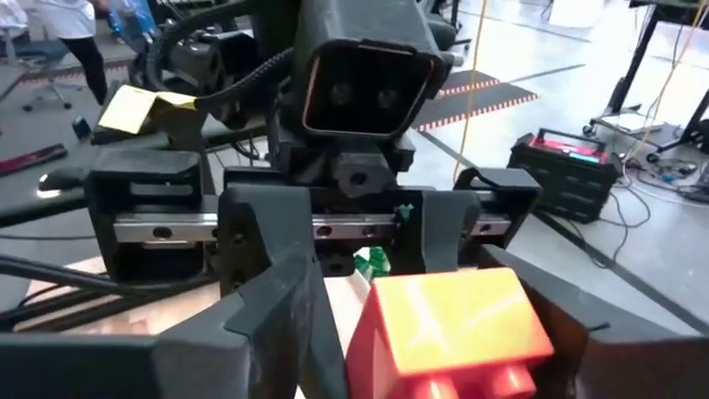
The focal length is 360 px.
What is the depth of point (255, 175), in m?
0.140
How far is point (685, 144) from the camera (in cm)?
272.8
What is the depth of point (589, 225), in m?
2.076
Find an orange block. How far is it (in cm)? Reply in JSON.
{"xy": [449, 339], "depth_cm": 6.8}
